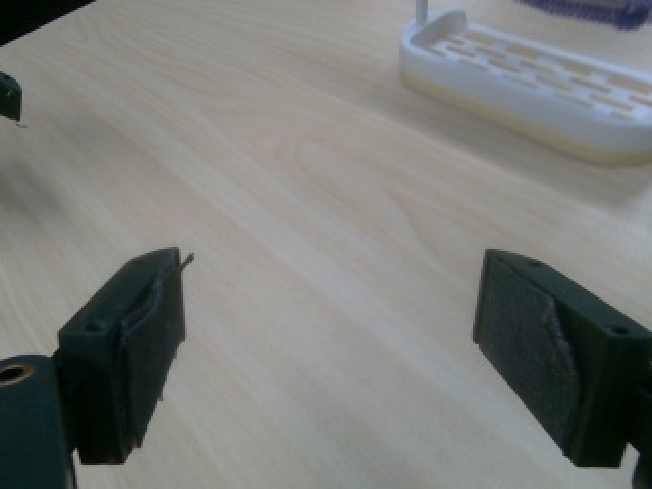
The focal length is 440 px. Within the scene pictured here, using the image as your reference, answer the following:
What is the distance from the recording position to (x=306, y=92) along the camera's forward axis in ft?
1.021

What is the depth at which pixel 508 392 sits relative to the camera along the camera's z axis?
0.569 ft

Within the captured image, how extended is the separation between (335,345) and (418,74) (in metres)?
0.188

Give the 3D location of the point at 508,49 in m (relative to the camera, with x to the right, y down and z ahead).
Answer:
(0.116, -0.125, 0.294)

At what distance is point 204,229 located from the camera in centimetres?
24.2

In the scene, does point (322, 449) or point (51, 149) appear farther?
point (51, 149)

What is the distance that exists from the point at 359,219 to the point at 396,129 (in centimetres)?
7.5

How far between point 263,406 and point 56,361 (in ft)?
0.410

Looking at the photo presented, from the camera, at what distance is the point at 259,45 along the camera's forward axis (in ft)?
1.185

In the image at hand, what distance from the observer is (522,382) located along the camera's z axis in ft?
0.296

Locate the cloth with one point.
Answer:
[595,7]

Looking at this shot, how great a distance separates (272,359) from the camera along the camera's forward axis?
0.190 meters

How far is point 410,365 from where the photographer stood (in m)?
0.183

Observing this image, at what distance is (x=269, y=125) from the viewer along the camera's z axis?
0.961 feet

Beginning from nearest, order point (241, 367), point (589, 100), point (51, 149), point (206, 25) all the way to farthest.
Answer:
point (241, 367) → point (589, 100) → point (51, 149) → point (206, 25)

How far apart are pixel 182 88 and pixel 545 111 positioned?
0.250 meters

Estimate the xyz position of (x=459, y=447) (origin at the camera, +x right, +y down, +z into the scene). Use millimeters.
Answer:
(47, 73, 163)

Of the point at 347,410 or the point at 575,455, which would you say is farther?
the point at 347,410
